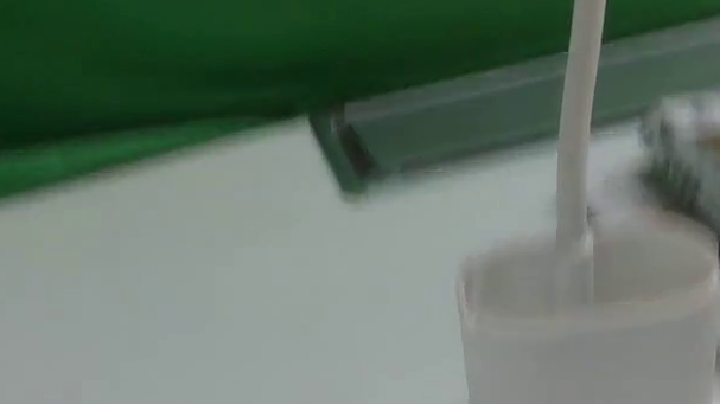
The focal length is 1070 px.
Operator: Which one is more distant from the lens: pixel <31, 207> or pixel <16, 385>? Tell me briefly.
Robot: Pixel <31, 207>, by depth.
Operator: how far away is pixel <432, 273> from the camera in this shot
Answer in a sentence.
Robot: It's roughly 497mm from the lens.
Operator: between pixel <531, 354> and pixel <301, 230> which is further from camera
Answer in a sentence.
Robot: Pixel <301, 230> is farther.
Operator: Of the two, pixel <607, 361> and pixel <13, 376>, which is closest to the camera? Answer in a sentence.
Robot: Pixel <607, 361> is in front.
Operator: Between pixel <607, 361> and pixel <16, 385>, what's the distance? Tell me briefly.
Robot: About 275mm apart.
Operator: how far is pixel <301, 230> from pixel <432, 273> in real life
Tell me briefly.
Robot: Looks like 84mm.
